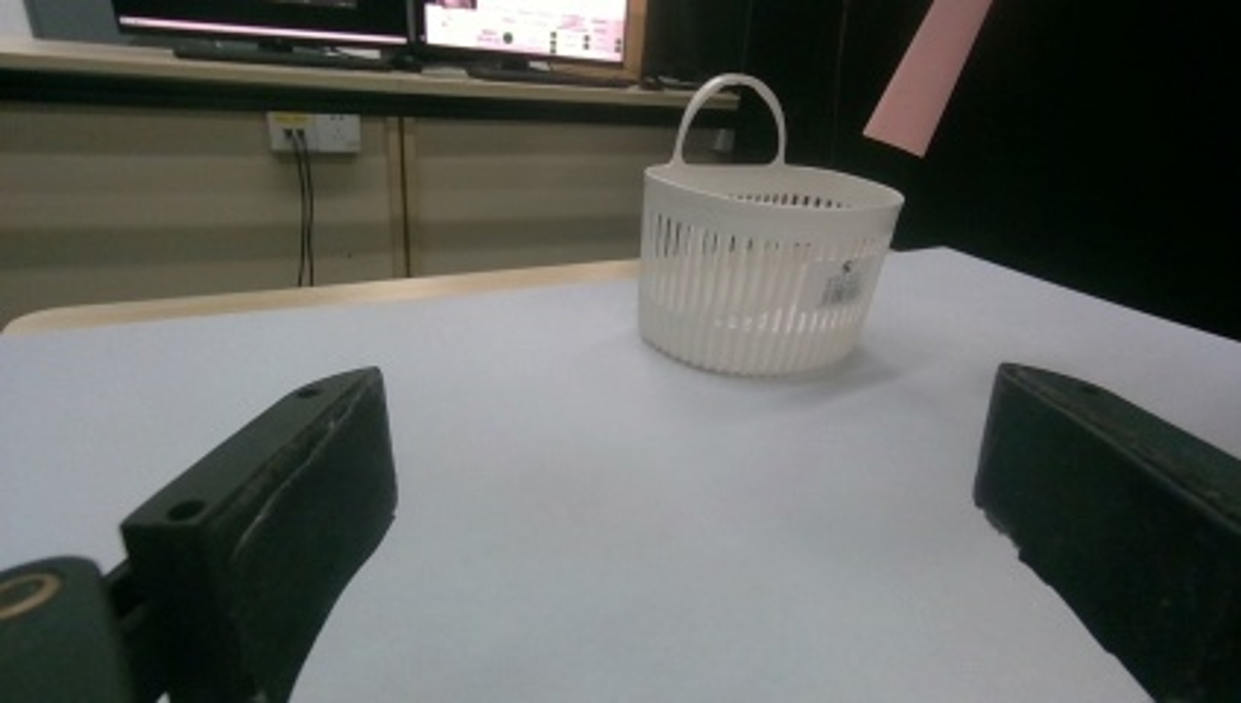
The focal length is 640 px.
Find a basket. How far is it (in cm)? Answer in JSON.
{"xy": [765, 235], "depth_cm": 32.0}
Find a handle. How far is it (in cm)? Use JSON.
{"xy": [730, 80], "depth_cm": 38.4}
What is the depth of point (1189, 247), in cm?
84.8
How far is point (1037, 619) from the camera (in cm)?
21.8
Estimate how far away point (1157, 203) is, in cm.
87.7
